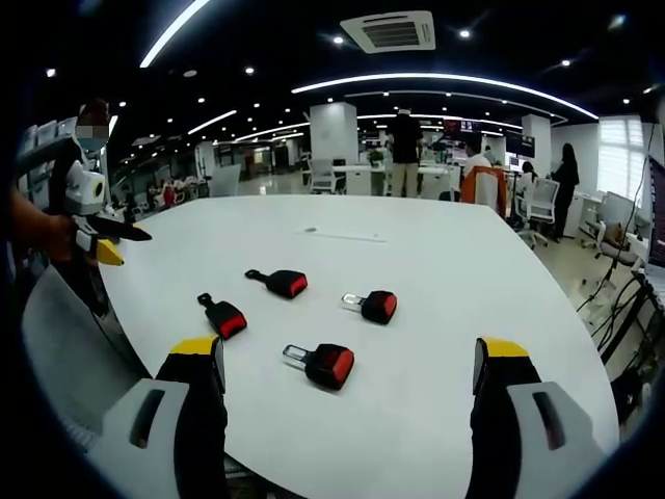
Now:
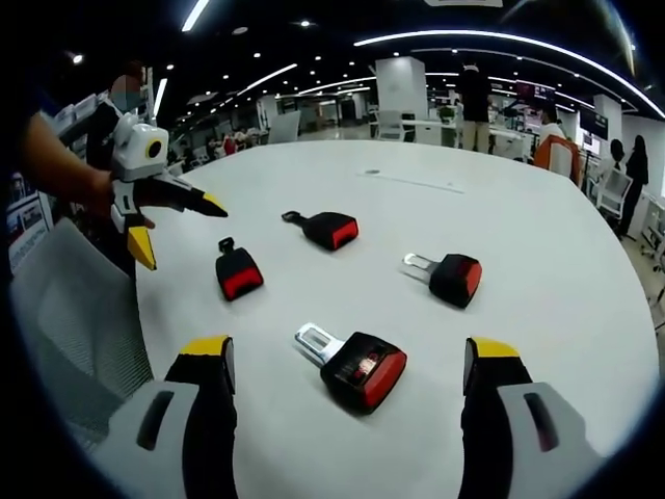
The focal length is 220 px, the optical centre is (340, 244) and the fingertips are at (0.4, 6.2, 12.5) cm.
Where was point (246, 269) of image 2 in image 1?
[235, 316]
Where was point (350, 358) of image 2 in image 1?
[321, 357]
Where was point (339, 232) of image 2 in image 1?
[294, 285]
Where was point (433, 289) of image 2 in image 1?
[364, 315]
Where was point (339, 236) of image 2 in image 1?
[294, 287]
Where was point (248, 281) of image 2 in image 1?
[236, 324]
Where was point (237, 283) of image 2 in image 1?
[229, 326]
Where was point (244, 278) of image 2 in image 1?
[233, 322]
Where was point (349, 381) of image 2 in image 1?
[324, 368]
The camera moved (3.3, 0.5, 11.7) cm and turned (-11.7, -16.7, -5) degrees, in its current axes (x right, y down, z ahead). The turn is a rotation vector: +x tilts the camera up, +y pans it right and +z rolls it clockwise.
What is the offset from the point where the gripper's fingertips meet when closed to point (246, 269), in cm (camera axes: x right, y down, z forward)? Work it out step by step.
Same point in image 1: (235, 316)
Lens distortion: too large to triangulate
Depth ≈ 23.3 cm
Right of the camera ≈ -10.6 cm
Down from the camera ≈ 2.9 cm
From the fingertips = (right, down, depth) - fingertips = (-10.6, 2.9, 23.3) - (0.4, 6.2, 12.5) = (-11.0, -3.3, 10.8) cm
Would closing now pinch that exact spot? no
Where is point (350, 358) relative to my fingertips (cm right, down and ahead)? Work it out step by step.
Same point in image 1: (321, 357)
Lens distortion: too large to triangulate
Depth ≈ 13.9 cm
Right of the camera ≈ 0.7 cm
Down from the camera ≈ 8.0 cm
From the fingertips = (right, down, depth) - fingertips = (0.7, 8.0, 13.9) - (0.4, 6.2, 12.5) = (0.3, 1.8, 1.4) cm
Would closing now pinch that exact spot? no
